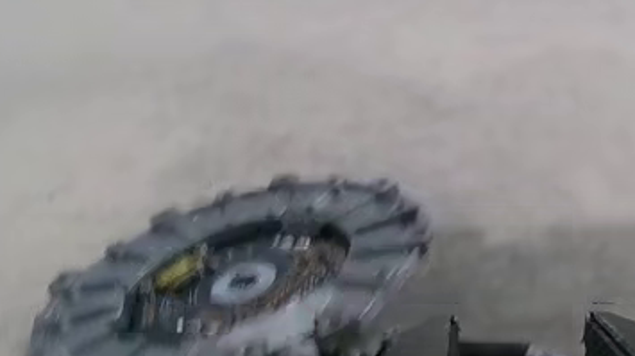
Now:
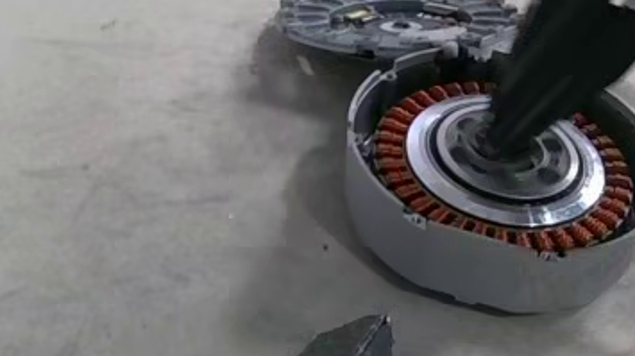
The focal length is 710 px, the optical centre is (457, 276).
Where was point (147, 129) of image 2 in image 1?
out of view
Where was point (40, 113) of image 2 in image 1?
out of view
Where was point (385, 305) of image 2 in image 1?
out of view
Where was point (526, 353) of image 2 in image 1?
out of view
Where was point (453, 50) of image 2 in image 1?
out of view
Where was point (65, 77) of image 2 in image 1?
out of view
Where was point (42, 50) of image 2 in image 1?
out of view
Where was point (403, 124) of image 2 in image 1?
out of view
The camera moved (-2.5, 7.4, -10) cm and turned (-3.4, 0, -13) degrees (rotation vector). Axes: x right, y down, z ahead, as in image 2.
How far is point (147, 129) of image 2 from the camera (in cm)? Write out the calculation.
In image 1: out of view, so can't triangulate
Depth ≈ 22.0 cm
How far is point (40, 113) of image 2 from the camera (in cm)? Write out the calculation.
In image 1: out of view, so can't triangulate
Depth ≈ 21.7 cm
